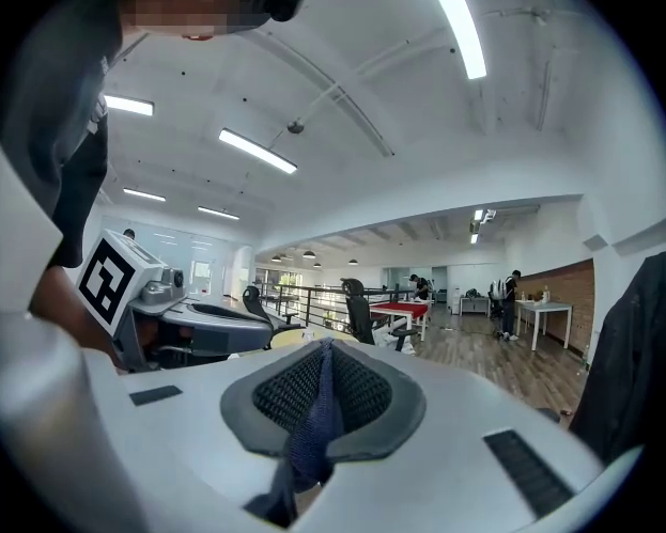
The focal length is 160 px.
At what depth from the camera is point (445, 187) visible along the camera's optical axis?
6.038 ft

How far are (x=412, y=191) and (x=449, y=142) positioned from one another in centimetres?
101.1

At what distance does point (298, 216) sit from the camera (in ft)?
13.61

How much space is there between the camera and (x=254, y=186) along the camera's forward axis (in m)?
3.89

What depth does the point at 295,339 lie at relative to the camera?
1.01 m

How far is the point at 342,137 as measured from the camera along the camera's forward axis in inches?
91.53

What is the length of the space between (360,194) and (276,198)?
2838 millimetres

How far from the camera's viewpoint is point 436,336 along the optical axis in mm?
3049

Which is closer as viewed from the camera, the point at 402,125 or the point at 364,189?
the point at 402,125

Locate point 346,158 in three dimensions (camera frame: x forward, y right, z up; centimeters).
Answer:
(283.7, 28.9, 215.1)

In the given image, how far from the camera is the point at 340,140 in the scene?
7.890 feet

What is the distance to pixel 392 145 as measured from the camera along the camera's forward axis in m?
2.27

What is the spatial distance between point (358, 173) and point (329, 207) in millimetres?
946

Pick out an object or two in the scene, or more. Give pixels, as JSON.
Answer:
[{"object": "blue cloth", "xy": [309, 429]}]

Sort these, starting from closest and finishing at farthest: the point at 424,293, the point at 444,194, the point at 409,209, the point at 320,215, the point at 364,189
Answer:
the point at 444,194
the point at 409,209
the point at 364,189
the point at 320,215
the point at 424,293

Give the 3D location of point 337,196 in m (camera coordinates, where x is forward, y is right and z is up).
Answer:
(3.282, 0.097, 1.517)

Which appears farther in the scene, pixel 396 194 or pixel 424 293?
pixel 424 293

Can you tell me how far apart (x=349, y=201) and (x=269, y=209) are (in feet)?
10.85
